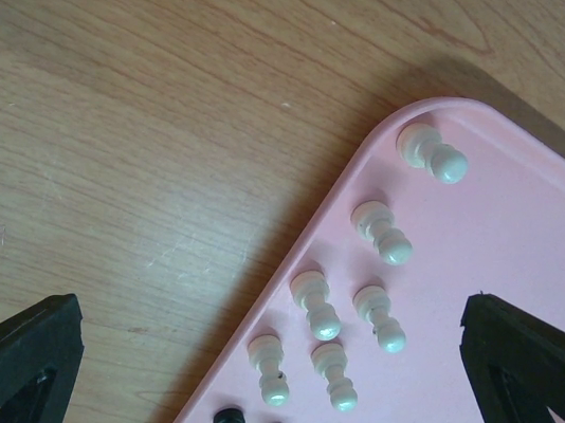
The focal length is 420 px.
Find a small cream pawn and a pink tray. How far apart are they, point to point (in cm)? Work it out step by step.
Small cream pawn: pixel (370, 301), depth: about 17.8 cm
Pink tray: pixel (518, 233), depth: about 18.6 cm
Difference across the image: about 7.5 cm
Depth difference = 18.6 - 17.8 = 0.8 cm
Total distance = sqrt(difference across the image^2 + depth difference^2) = sqrt(7.5^2 + 0.8^2) = 7.5 cm
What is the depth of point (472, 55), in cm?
15.0
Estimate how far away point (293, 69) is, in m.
0.14
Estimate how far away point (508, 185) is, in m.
0.17
